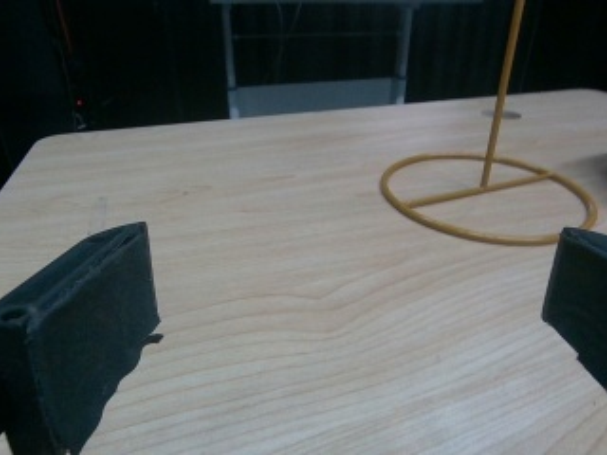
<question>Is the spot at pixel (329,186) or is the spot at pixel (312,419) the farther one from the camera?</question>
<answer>the spot at pixel (329,186)</answer>
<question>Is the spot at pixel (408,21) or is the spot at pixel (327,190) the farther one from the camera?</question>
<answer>the spot at pixel (408,21)</answer>
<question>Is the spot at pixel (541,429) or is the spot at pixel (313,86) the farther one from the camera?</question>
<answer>the spot at pixel (313,86)</answer>
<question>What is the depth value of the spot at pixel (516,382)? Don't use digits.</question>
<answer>seventeen centimetres</answer>
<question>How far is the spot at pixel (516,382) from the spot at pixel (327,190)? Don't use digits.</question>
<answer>twenty centimetres</answer>
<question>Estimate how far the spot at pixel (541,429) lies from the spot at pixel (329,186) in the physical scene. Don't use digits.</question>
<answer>twenty-three centimetres</answer>
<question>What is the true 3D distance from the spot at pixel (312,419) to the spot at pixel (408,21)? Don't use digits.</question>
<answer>one hundred eighty-two centimetres</answer>
